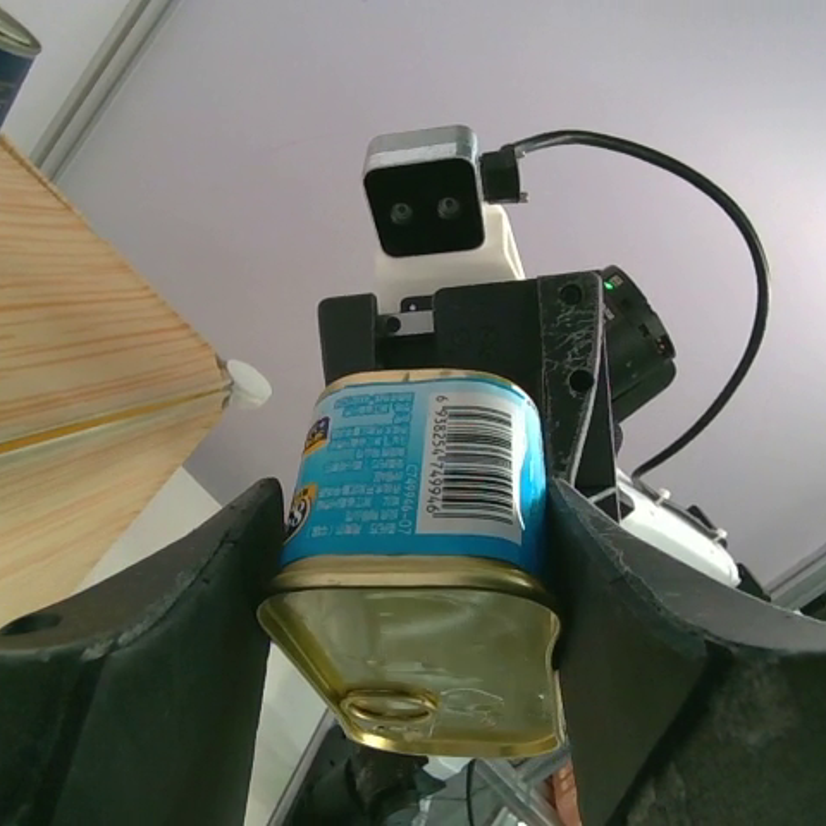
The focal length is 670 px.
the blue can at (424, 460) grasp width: 5 cm.
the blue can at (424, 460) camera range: 12 cm.
